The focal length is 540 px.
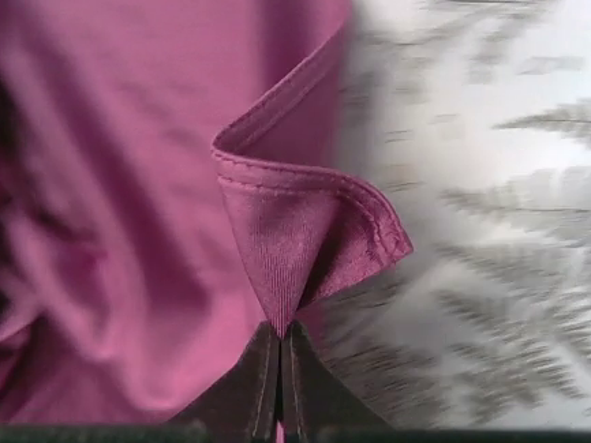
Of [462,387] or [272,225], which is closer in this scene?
[272,225]

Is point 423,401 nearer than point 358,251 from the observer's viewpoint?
No

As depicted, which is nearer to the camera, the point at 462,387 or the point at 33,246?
the point at 462,387

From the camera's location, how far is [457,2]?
0.653ft

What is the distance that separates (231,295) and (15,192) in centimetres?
11.3

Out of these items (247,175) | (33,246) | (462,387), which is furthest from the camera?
(33,246)

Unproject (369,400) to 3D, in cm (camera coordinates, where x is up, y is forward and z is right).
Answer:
(-7.5, 22.0, 3.1)

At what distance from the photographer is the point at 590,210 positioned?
0.606 feet

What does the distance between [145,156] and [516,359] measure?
0.165 meters

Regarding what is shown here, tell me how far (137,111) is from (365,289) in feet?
0.389

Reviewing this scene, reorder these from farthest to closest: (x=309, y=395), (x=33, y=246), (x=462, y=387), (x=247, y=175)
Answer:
(x=33, y=246) → (x=462, y=387) → (x=247, y=175) → (x=309, y=395)

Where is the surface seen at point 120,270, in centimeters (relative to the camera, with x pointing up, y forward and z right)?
(-2.0, 22.0, -7.2)

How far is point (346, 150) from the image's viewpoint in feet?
0.715

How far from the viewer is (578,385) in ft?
0.618

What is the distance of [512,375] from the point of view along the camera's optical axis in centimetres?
19.7

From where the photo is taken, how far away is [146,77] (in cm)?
22.3

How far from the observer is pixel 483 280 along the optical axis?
0.200 meters

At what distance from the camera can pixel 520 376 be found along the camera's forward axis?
0.196m

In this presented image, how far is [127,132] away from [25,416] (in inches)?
5.53

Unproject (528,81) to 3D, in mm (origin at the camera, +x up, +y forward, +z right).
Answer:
(49, 191, 81)

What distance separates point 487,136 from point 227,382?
0.470 feet

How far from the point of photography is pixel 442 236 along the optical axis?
0.205 m

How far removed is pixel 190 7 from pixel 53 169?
0.089 metres
